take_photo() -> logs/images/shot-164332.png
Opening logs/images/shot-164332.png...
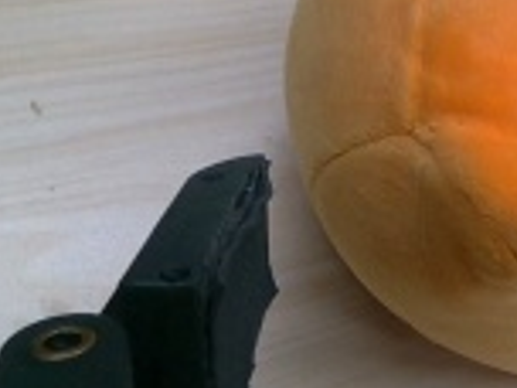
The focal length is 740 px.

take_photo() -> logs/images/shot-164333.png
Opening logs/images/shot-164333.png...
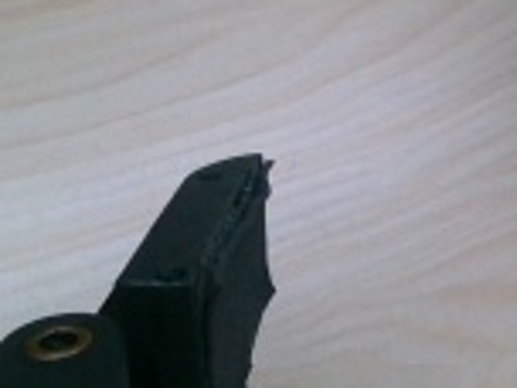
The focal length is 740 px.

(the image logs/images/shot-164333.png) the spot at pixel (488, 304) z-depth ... 227 millimetres.
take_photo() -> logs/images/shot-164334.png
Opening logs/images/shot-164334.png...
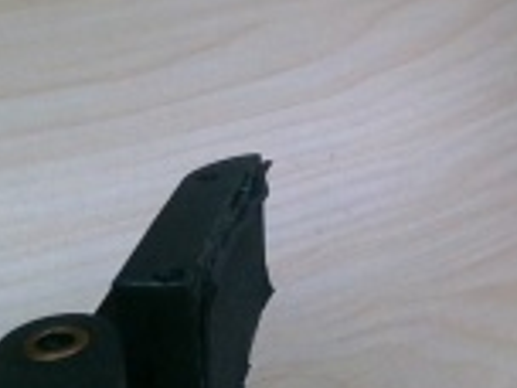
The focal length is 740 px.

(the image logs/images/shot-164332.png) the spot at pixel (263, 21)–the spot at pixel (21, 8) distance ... 79 millimetres.
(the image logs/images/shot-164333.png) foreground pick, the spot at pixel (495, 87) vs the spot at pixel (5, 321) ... The spot at pixel (5, 321).
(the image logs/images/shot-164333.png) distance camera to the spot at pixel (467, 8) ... 289 millimetres.
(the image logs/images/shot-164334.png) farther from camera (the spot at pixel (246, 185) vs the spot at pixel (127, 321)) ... The spot at pixel (246, 185).
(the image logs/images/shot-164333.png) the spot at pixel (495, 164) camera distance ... 254 millimetres.
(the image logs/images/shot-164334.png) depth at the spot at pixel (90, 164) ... 230 millimetres.
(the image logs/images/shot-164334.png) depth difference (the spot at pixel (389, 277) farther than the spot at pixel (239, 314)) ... 133 millimetres.
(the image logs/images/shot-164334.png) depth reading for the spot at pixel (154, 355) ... 79 millimetres.
